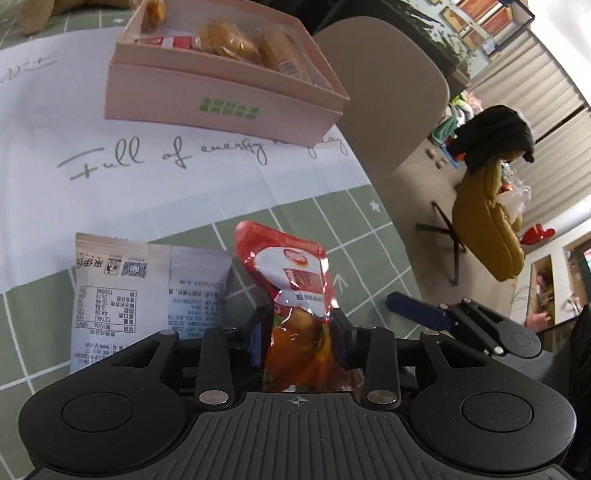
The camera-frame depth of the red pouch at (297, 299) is 5.4 inches.
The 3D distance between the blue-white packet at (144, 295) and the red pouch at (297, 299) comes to 3.0 inches.
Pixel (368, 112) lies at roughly 24.0 inches from the camera.
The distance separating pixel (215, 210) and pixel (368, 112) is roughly 21.9 inches.
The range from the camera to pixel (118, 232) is 5.7 inches.
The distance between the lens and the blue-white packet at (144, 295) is 4.9 inches.
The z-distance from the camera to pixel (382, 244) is 10.4 inches.
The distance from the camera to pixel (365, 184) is 11.6 inches.
